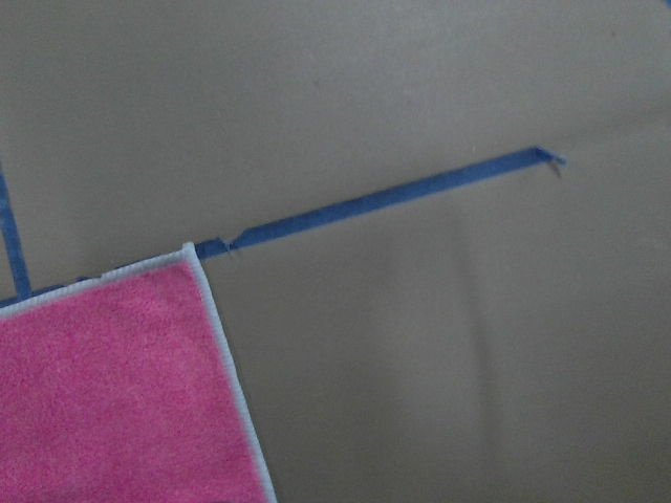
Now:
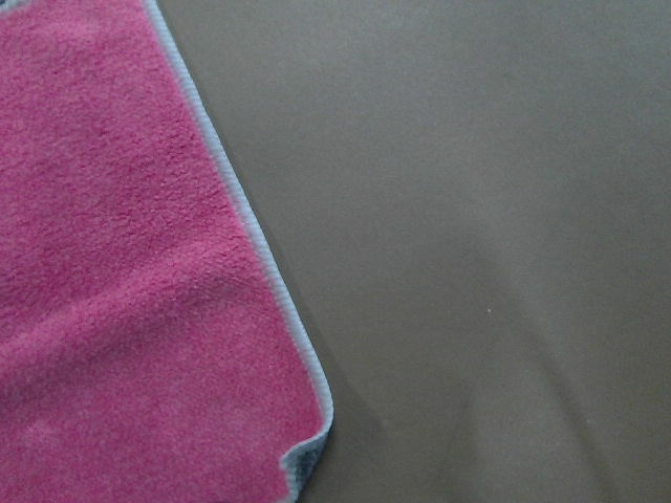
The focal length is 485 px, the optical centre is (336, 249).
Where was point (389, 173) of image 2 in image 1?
[366, 449]
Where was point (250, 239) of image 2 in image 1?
[260, 483]
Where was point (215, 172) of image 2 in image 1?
[241, 429]
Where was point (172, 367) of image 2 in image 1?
out of view
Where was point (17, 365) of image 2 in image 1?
out of view
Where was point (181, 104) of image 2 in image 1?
[222, 374]
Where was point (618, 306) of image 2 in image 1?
out of view
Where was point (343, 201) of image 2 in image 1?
[330, 464]
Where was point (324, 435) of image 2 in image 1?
out of view
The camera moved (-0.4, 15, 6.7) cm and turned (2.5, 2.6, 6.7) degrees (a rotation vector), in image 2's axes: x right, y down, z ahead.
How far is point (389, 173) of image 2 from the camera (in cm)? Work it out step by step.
Match in image 1: (366, 449)
Lens distortion: small
Corrected for the turn = (366, 449) rotated by (-2.5, -2.6, -6.7) degrees = (369, 470)
Shift in y = 470 − 173 = 297 px
Pixels from centre = 470 − 249 = 221 px
Depth = (focal length × move down − pixels from centre × move ahead) / shift = (485 × 15 − 221 × 6.7) / 297 = (7275 − 1480.7) / 297 = 5794.3 / 297 = 19.5 cm
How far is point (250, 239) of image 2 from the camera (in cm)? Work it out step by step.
Match in image 1: (260, 483)
Lens distortion: small
Corrected for the turn = (260, 483) rotated by (-2.5, -2.6, -6.7) degrees = (265, 520)
Shift in y = 520 − 239 = 281 px
Pixels from centre = 520 − 249 = 271 px
Depth = (focal length × move down − pixels from centre × move ahead) / shift = (485 × 15 − 271 × 6.7) / 281 = (7275 − 1815.7) / 281 = 5459.3 / 281 = 19.4 cm
